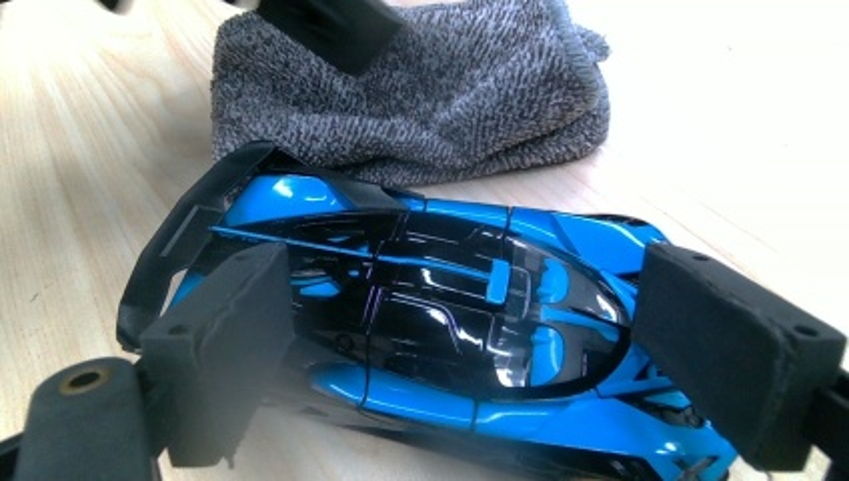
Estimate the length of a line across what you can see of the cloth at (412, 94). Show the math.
Physical size ≈ 13.3 cm
Opposite edges: (213, 105), (602, 84)
Apparent size = √((602 − 213)² + (105 − 84)²) = 390 px
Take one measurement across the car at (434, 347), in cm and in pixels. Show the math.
Physical size ≈ 6.2 cm
Opposite edges: (417, 434), (465, 202)
Apparent size = √((465 − 417)² + (434 − 202)²) = 237 px
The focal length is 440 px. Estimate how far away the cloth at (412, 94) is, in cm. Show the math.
Depth = focal length × physical size ÷ apparent size = 440 × 13.3 ÷ 390 = 15.0 cm
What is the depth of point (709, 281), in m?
0.069
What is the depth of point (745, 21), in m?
0.213
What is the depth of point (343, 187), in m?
0.126
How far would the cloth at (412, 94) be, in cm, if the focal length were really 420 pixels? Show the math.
Depth = focal length × physical size ÷ apparent size = 420 × 13.3 ÷ 390 = 14.3 cm
